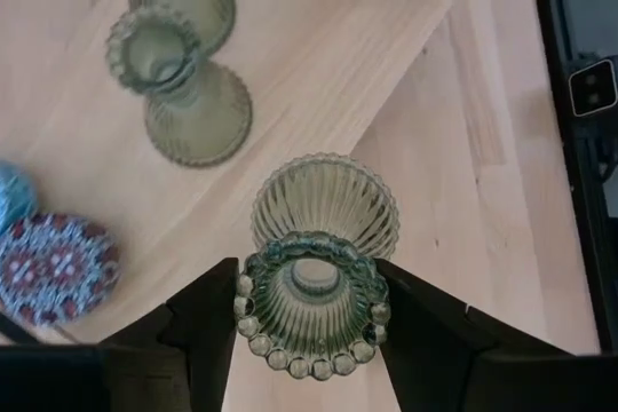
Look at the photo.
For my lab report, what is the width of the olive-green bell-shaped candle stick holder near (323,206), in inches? 1.2 in or so.
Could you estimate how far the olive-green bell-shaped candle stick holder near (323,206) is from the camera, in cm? Around 10.3 cm.
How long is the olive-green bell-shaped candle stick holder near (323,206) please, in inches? It measures roughly 2.3 in.
